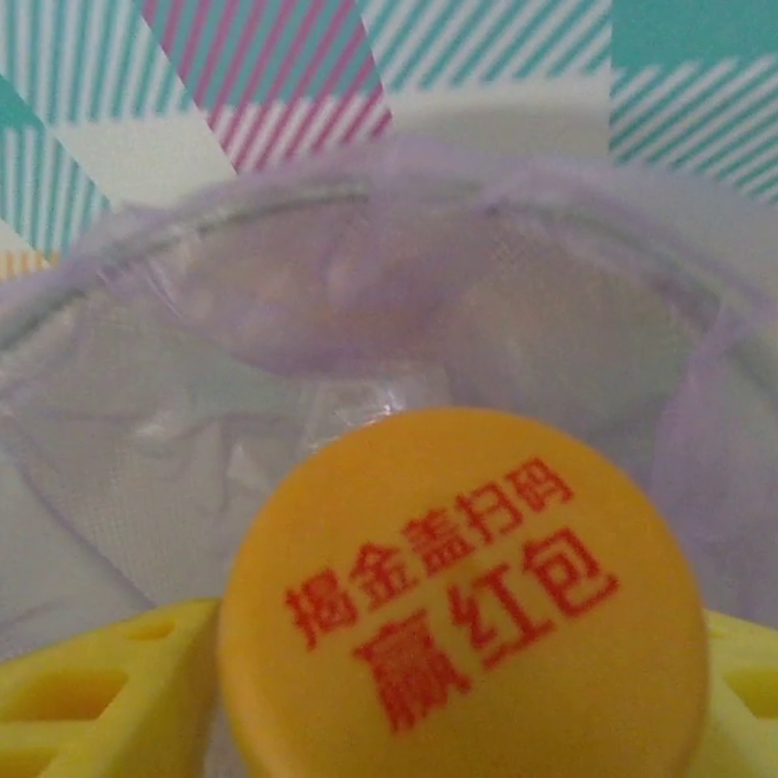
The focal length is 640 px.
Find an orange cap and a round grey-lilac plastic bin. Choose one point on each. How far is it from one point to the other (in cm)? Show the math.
Orange cap: pixel (459, 598), depth ≈ 5.5 cm
Round grey-lilac plastic bin: pixel (106, 409), depth ≈ 22.0 cm
Gap in the image plane ≈ 11.1 cm
Depth gap = 22.0 − 5.5 = 16.5 cm
Distance = √(gap in the image plane² + depth gap²) = √(11.1² + 16.5²) = 19.9 cm
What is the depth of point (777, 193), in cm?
26.2
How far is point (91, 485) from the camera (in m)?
0.22
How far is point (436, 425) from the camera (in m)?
0.07
